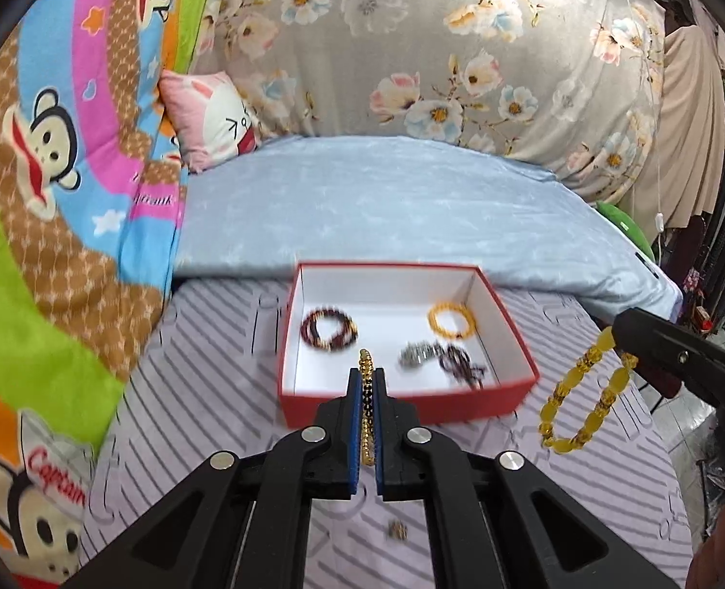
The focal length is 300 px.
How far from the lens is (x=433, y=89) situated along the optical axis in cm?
86.8

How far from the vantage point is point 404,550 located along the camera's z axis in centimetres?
16.7

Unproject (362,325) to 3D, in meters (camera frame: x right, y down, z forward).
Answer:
(0.001, 0.038, 0.361)

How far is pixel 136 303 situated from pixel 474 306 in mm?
473

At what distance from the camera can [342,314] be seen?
362 mm

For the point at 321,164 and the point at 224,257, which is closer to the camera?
the point at 224,257

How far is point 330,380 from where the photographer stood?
0.30m

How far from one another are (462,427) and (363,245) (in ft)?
0.95

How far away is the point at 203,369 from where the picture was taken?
11.28 inches

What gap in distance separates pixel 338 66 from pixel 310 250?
82.2 centimetres

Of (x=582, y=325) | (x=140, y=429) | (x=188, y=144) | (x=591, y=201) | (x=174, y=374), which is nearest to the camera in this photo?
(x=140, y=429)

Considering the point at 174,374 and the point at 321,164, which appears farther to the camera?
the point at 321,164

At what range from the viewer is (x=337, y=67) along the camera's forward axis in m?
0.81

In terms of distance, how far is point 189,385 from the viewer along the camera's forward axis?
0.27m

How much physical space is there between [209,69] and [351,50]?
506mm

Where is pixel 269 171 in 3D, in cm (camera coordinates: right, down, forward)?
(-24.3, -31.9, 70.1)

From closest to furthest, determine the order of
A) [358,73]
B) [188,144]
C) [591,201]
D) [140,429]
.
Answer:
[140,429] → [188,144] → [358,73] → [591,201]

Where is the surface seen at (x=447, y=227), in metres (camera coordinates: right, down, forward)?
(0.155, -0.124, 0.521)

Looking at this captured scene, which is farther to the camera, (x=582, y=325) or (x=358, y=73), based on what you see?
(x=358, y=73)

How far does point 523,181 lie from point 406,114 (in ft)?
1.63

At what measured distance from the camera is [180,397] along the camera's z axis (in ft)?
0.83

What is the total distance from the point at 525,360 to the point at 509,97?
1084 mm

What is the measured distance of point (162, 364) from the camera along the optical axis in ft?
0.92
